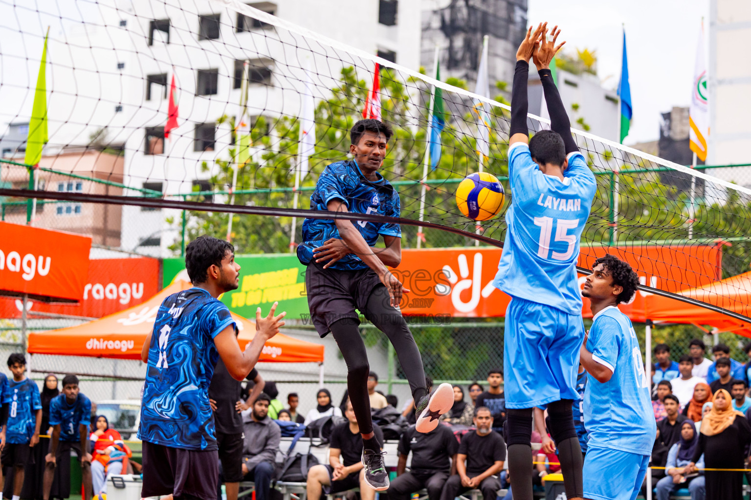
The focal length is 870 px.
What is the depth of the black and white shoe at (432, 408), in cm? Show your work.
Edges: (450, 384), (416, 429)
Actual span parallel to the image plane ≈ 33.2 cm
Span in pixels = √((450 - 416)² + (429 - 384)²) = 56 px
Depth = focal length × actual span / span in pixels = 870 × 33.2 / 56 = 515.8 cm
